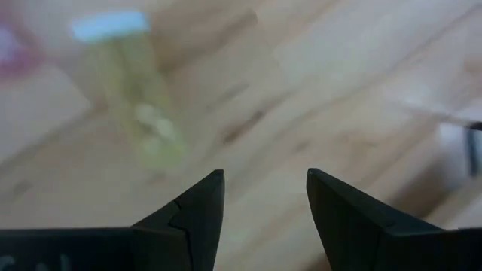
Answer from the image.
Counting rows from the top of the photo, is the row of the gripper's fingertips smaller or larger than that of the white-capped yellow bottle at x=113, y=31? The row number is larger for the gripper's fingertips.
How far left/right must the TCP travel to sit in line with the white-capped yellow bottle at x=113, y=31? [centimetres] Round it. 7 cm to the left to line up with the white-capped yellow bottle at x=113, y=31.
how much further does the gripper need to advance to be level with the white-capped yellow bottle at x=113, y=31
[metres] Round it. Looks like 0.02 m.
